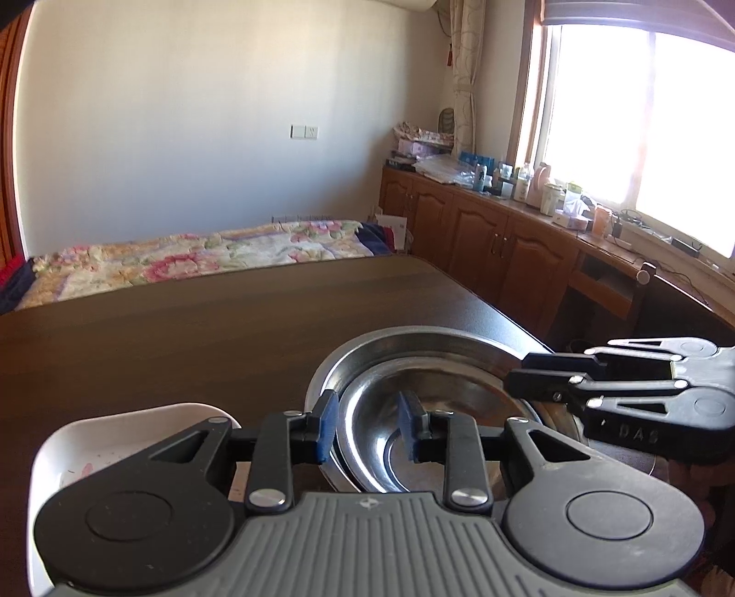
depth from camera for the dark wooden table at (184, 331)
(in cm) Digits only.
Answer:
31.0
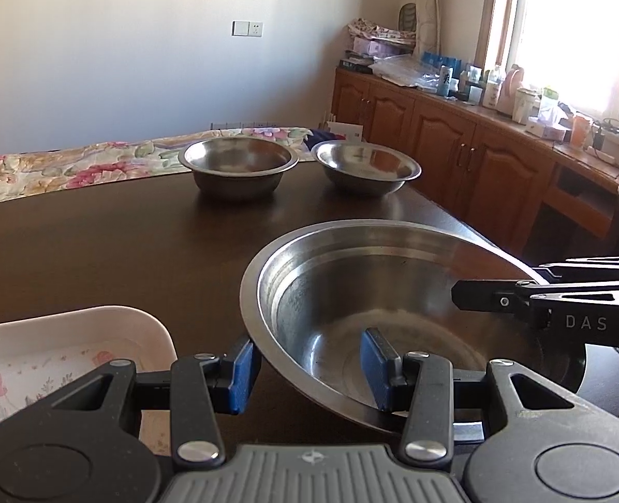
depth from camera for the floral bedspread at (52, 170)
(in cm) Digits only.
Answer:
106.0
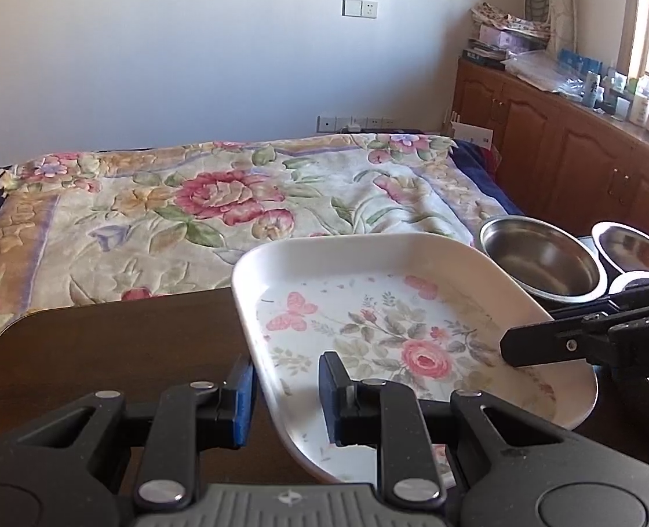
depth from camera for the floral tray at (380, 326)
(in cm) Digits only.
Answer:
20.8
